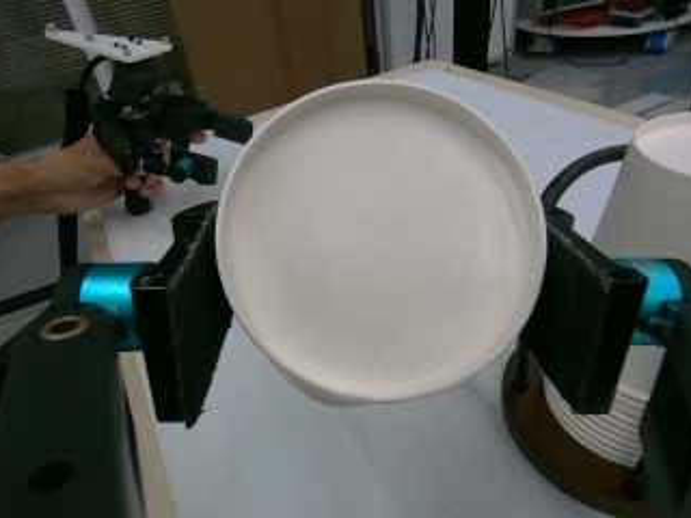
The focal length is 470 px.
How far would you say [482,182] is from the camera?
9.5 cm

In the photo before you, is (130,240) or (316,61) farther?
(316,61)

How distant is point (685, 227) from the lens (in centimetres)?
14.8

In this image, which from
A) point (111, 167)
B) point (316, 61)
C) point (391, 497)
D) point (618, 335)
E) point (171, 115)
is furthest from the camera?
point (316, 61)

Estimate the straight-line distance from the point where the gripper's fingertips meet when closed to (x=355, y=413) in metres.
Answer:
0.167

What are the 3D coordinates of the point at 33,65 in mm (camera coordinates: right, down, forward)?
(-1661, -1030, 2424)

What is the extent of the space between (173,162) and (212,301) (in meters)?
0.311

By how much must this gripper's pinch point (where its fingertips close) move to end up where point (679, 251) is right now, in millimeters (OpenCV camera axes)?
(101, -9, 40)

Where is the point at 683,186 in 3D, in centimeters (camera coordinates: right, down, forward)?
(10.2, -2.2, 14.4)

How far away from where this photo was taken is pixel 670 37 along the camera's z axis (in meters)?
2.529

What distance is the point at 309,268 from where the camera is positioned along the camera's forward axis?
92 mm

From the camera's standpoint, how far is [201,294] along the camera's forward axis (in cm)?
8.8

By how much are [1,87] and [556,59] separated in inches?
118.93

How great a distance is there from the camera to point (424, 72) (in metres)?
0.708

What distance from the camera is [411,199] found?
0.095m

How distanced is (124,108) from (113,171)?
0.055 metres

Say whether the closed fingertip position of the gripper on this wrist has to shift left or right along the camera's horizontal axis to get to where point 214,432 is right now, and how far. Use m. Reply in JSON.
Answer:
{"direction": "left", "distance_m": 0.078}

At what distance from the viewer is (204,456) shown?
0.819ft

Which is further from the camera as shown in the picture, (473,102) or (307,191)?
(473,102)

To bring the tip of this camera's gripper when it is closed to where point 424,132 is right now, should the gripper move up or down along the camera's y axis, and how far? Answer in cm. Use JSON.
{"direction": "up", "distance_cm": 3.2}

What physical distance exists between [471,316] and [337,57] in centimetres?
218.3

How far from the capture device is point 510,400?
244 mm

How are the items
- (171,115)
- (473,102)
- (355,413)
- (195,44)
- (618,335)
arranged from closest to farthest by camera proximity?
1. (618,335)
2. (355,413)
3. (171,115)
4. (473,102)
5. (195,44)

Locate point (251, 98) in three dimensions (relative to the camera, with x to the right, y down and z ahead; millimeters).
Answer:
(-404, -691, 1999)

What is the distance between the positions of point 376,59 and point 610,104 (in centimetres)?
106.4

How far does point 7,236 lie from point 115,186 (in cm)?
193.2

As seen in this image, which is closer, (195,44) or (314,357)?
(314,357)
